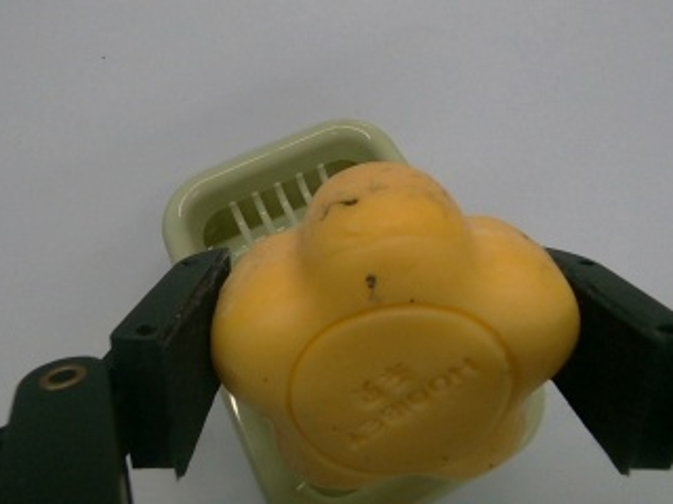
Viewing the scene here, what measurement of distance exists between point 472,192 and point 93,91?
0.175 metres

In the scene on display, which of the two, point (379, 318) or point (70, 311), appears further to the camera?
point (70, 311)

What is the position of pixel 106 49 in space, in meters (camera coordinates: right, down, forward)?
(-0.111, -0.098, 0.215)

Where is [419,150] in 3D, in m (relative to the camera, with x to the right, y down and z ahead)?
(0.035, -0.043, 0.194)

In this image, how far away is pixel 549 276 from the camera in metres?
0.073

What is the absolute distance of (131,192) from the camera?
0.186 meters

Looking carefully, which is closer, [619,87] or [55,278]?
[55,278]

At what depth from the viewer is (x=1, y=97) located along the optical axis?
0.204 meters

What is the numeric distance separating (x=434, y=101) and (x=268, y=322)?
6.49 inches

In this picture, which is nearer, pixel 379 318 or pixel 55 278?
pixel 379 318

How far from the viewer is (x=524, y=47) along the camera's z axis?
0.710ft

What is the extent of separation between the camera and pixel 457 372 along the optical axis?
6.8cm

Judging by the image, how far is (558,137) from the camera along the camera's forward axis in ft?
0.645

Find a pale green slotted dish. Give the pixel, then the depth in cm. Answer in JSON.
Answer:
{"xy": [276, 194], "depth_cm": 16.5}

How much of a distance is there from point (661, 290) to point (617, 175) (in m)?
0.050

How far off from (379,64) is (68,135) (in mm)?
143

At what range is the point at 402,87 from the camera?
207mm

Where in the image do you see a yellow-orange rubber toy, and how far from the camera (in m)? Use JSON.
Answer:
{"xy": [392, 324], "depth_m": 0.065}

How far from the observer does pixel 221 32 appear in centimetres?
21.9
